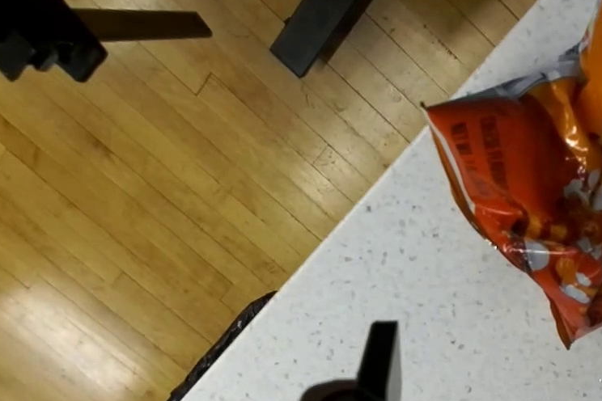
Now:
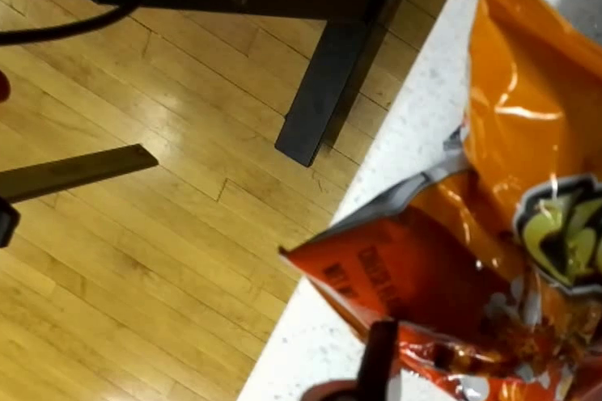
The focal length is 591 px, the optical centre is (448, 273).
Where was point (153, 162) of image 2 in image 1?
[205, 34]
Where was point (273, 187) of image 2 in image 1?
[259, 92]
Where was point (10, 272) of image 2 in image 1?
out of view
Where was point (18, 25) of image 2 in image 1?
out of view
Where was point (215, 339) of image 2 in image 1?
[171, 235]
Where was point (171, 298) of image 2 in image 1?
[131, 186]
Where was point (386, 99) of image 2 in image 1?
[393, 23]
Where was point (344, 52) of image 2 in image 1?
out of view
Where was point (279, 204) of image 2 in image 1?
[262, 111]
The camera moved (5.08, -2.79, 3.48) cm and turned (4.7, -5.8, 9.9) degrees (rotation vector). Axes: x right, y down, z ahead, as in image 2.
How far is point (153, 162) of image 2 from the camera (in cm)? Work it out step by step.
Same point in image 1: (205, 34)
Lens distortion: small
Corrected for the turn = (205, 34) rotated by (-4.7, 5.8, -9.9) degrees = (247, 133)
Parallax in x = 247 − 153 = 94 px
Pixels from centre = 247 − 448 = -201 px
Depth = (focal length × move right − pixels from centre × move ahead) / parallax = (591 × 5.08 − (-201) × 3.48) / 94 = (3002.28 − (-699.48)) / 94 = 3701.76 / 94 = 39.4 cm
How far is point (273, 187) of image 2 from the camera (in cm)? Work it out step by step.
Same point in image 1: (259, 92)
Lens distortion: small
Corrected for the turn = (259, 92) rotated by (-4.7, 5.8, -9.9) degrees = (303, 176)
Parallax in x = 303 − 273 = 30 px
Pixels from centre = 303 − 448 = -145 px
Depth = (focal length × move right − pixels from centre × move ahead) / parallax = (591 × 5.08 − (-145) × 3.48) / 30 = (3002.28 − (-504.6)) / 30 = 3506.88 / 30 = 116.9 cm
